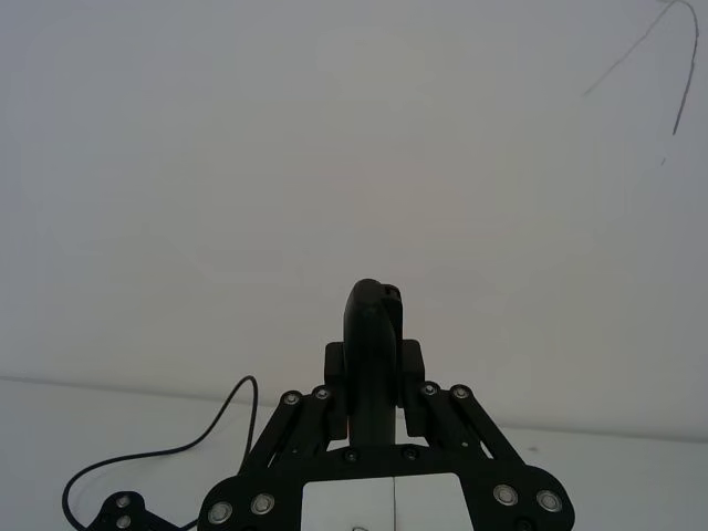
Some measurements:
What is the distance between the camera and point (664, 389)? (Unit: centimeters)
Maybe 45.4 centimeters.
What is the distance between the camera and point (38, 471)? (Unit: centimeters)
Maybe 48.5 centimeters.
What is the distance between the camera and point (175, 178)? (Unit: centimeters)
Maybe 48.5 centimeters.
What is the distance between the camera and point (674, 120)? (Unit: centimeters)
Maybe 37.2 centimeters.
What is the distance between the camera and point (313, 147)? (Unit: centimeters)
Maybe 44.0 centimeters.
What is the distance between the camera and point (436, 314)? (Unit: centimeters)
Maybe 48.0 centimeters.
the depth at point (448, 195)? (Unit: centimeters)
Depth: 43.2 centimeters.
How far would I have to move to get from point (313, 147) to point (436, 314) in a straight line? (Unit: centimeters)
22.1 centimeters or so.
